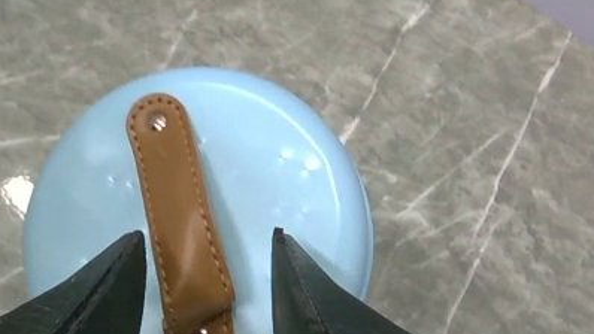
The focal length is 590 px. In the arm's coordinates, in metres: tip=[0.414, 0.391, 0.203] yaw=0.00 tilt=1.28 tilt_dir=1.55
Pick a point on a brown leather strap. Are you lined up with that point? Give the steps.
Brown leather strap: pixel (196, 287)
Where the gripper would land, going straight down: (204, 249)
Error right in the image ~ -0.002 m
Error up in the image ~ -0.009 m
Image right, in the arm's axes = (cos(yaw), sin(yaw)) = (cos(0.00), sin(0.00)) = (1.000, 0.000)
Image up, in the arm's axes = (-sin(yaw), cos(yaw)) = (0.000, 1.000)
Move = error right * image right + error up * image up = -0.002 * (1.000, 0.000) + (-0.009) * (0.000, 1.000) = (-0.002, -0.009) m
New position = tip + move = (0.414, 0.391) + (-0.002, -0.009) = (0.412, 0.382) m
Distance to move = sqrt((-0.002)**2 + (-0.009)**2) = 0.009 m
Lined up (within 0.02 m)? 0.009 < 0.02, so yes
